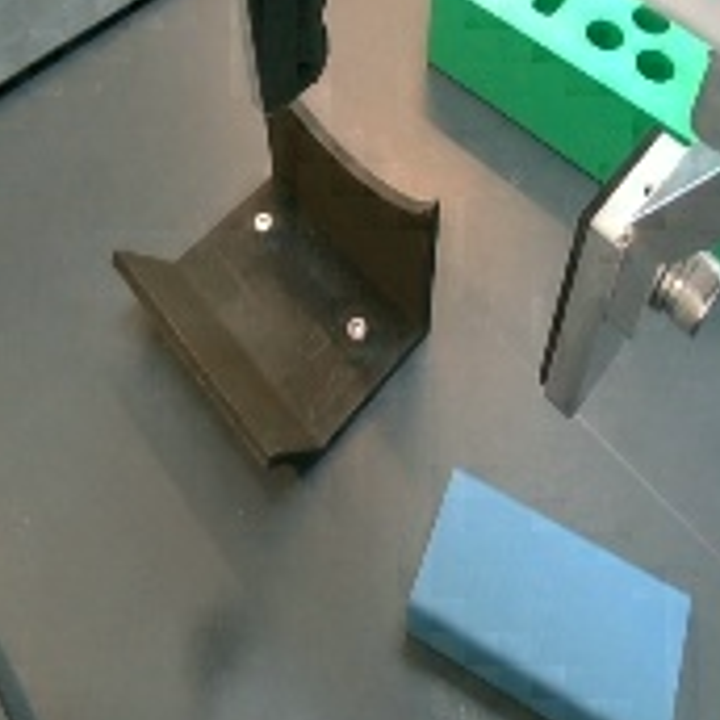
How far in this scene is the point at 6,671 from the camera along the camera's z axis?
280 millimetres

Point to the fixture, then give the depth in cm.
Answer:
(286, 320), 33.9 cm

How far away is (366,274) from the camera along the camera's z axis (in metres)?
0.347

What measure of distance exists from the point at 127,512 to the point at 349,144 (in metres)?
0.206

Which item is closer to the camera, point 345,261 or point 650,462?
point 650,462

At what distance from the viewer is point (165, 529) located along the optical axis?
0.303m

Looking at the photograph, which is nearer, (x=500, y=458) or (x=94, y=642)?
(x=94, y=642)

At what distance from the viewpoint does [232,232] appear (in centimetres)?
36.5

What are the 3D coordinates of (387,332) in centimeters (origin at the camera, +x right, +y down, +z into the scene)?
(1.4, -1.1, 33.5)

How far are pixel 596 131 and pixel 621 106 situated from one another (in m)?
0.022

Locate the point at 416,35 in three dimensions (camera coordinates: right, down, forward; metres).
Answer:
(0.039, -0.168, 0.443)

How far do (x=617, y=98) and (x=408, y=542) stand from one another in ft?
0.692

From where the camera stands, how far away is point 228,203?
38.4 cm

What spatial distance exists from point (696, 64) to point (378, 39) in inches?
7.95

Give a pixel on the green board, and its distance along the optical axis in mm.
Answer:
(558, 56), 358 mm

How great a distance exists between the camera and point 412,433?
319 millimetres

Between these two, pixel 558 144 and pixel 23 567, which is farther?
pixel 558 144

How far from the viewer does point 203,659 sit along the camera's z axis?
279mm

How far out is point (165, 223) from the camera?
1.241 ft
